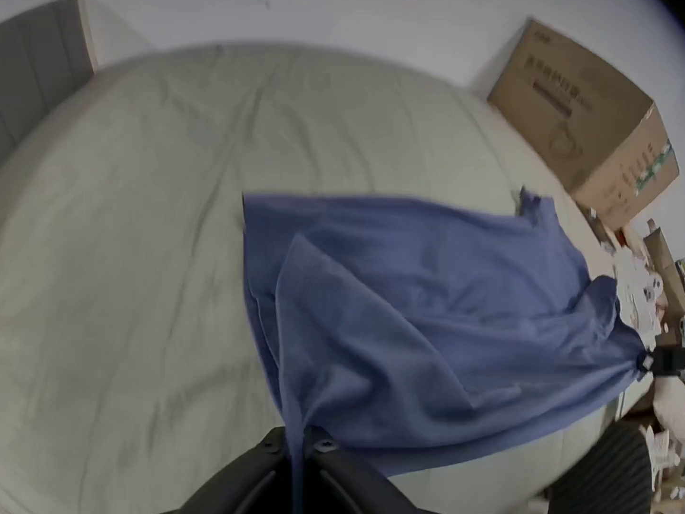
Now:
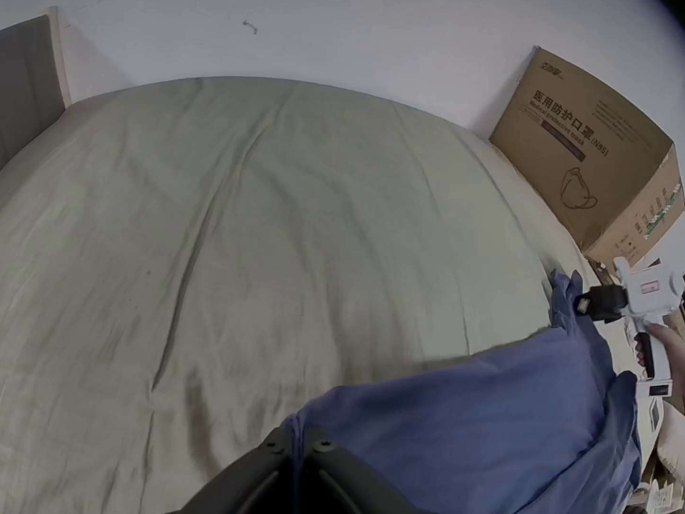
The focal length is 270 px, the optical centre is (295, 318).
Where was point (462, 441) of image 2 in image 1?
[424, 263]
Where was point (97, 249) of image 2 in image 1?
[159, 148]
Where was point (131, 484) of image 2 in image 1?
[180, 265]
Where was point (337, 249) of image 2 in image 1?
[330, 148]
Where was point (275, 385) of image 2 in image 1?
[285, 209]
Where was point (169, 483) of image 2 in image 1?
[209, 261]
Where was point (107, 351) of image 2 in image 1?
[171, 196]
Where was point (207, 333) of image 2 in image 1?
[242, 184]
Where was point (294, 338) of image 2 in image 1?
[299, 188]
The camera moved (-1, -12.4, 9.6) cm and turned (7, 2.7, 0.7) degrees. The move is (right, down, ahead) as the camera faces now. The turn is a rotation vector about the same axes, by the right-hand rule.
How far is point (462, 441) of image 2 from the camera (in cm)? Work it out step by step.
Same point in image 1: (424, 263)
Lens distortion: too large to triangulate
Depth ≈ 17.4 cm
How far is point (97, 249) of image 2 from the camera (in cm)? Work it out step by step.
Same point in image 1: (159, 148)
Lens distortion: too large to triangulate
Depth ≈ 21.1 cm
